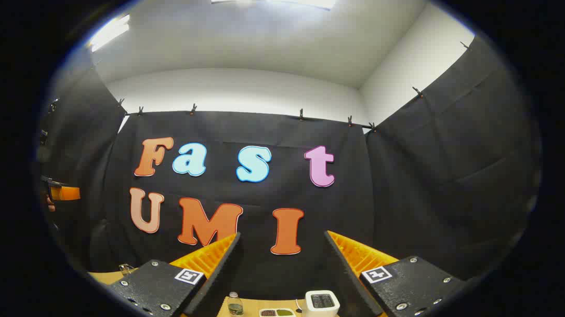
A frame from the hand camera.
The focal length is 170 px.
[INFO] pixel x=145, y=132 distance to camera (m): 0.679
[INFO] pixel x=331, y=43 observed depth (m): 1.347
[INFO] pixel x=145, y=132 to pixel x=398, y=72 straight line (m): 2.221
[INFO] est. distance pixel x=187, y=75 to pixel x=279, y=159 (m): 1.783
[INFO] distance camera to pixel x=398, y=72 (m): 1.202
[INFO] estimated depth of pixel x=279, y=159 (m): 0.732
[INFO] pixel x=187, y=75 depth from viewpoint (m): 1.518
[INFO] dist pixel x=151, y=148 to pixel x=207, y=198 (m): 0.438
